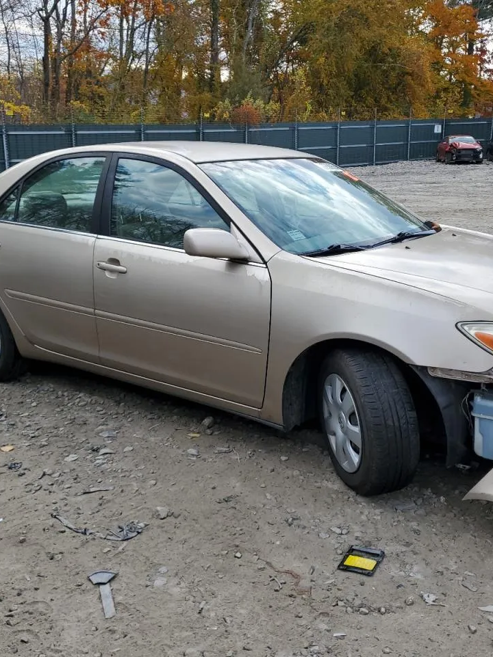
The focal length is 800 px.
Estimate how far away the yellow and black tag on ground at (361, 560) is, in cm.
322.9
